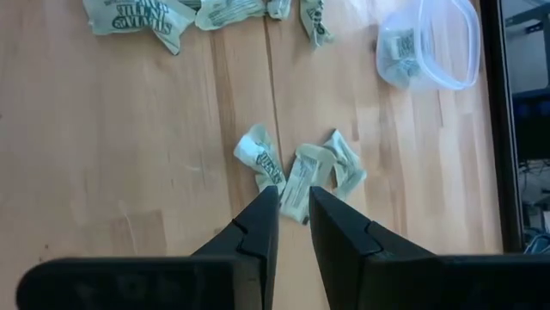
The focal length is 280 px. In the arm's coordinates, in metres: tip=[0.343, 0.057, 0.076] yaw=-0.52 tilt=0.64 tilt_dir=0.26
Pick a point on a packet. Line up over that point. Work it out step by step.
Packet: pixel (119, 16)
Spot straight below the gripper: (226, 191)
Gap right in the picture ≈ -0.067 m
Gap up in the picture ≈ 0.095 m
Picture right, in the arm's axes = (cos(yaw), sin(yaw)) = (cos(-0.52), sin(-0.52)) = (0.868, -0.497)
Picture up, in the arm's axes = (-sin(yaw), cos(yaw)) = (0.497, 0.868)
Move = gap right * picture right + gap up * picture up = -0.067 * (0.868, -0.497) + 0.095 * (0.497, 0.868) = (-0.011, 0.116) m
Goal = tip + move = (0.343, 0.057) + (-0.011, 0.116) = (0.332, 0.173) m
Length of the move = sqrt((-0.011)^2 + 0.116^2) = 0.117 m
Already lined up (within 0.02 m)? 0.117 >= 0.02, so no
